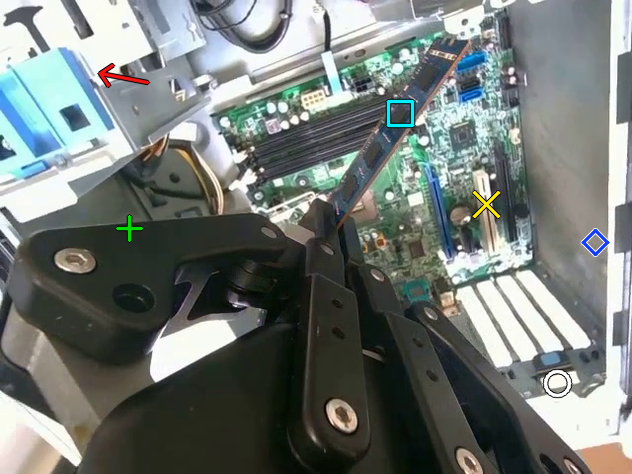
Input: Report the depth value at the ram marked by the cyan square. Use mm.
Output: 143
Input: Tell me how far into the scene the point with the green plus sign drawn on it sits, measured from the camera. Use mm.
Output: 84
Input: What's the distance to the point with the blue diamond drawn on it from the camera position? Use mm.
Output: 277
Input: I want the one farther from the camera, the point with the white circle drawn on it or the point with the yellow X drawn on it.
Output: point with the yellow X drawn on it
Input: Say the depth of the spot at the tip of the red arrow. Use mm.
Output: 181
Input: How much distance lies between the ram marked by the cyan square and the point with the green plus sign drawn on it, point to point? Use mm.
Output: 102
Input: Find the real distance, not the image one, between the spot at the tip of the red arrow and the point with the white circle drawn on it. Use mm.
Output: 352
